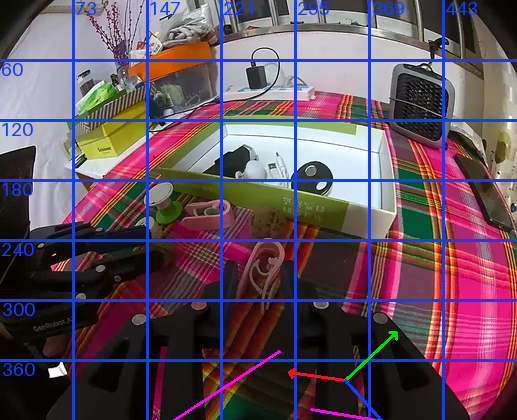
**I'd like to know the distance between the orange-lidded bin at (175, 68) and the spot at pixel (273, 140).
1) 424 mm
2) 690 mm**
1

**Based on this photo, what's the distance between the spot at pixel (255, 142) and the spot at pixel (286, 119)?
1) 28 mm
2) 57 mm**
2

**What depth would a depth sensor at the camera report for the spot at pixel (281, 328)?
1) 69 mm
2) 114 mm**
2

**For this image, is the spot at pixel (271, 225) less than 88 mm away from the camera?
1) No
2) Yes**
1

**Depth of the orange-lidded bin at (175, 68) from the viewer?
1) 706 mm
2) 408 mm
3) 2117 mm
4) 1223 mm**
2

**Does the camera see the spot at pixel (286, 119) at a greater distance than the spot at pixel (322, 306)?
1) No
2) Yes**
2

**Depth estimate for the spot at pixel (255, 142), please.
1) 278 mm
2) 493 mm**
1

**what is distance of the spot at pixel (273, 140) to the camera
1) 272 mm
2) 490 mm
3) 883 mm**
1

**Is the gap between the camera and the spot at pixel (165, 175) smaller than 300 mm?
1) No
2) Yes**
2

